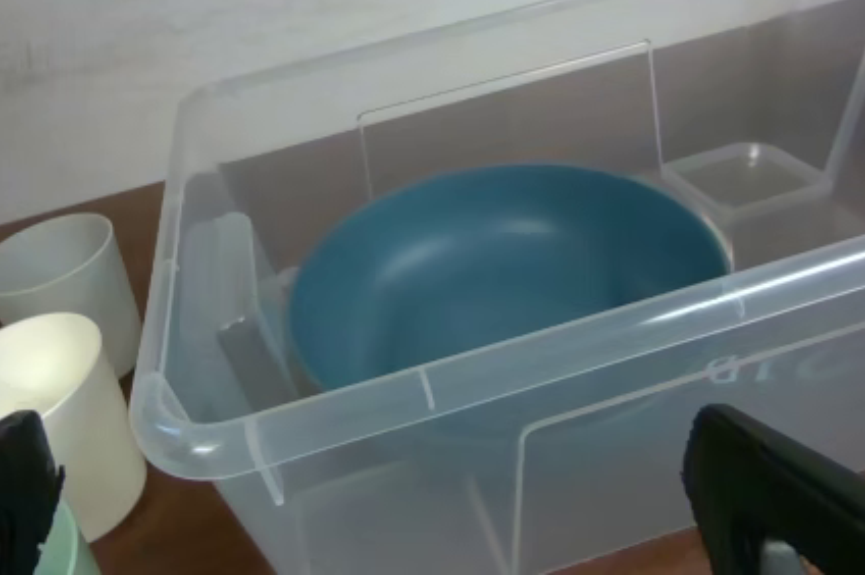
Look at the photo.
- Still short of the container located at [682, 78] after the jaws advance 79 cm straight ahead?
= No
- The gripper needs to line up with the container located at [682, 78]; what side-to-side move does that take? (in cm) Just the number. Use signs: + is right.
= 19.7
